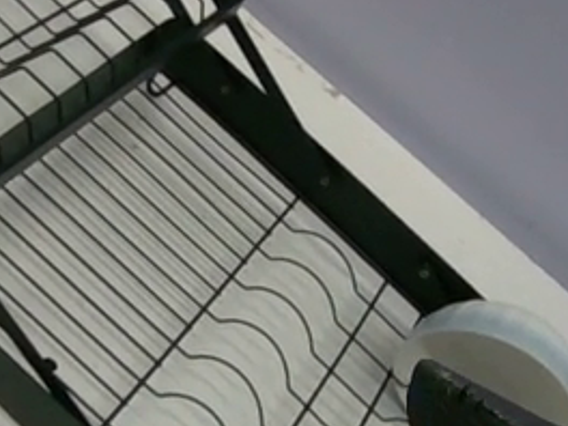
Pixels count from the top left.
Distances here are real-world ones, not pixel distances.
Kindly provide the distance between the spot at pixel column 422, row 259 and the spot at pixel column 313, row 356. Answer: roughly 10.9 cm
Report the depth value at the spot at pixel column 349, row 112. Answer: roughly 74.1 cm
How far is the spot at pixel column 422, row 259 from me, looking through this camera? Answer: roughly 61.7 cm
What distance is there between the spot at pixel column 78, row 353 and the spot at pixel column 224, row 424? Answer: roughly 10.0 cm
What's the range from the camera to the spot at pixel column 313, row 356? Answer: roughly 57.3 cm
please estimate depth for the spot at pixel column 168, row 306 Answer: roughly 53.1 cm
